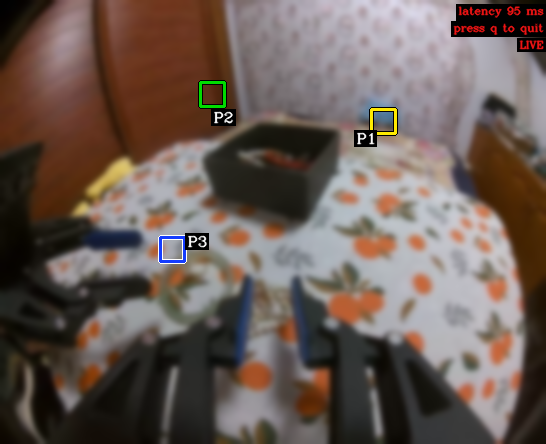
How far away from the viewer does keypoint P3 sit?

20.7 cm

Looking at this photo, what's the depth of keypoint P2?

108.6 cm

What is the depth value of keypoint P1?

147.5 cm

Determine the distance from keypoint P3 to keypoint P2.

127.1 cm

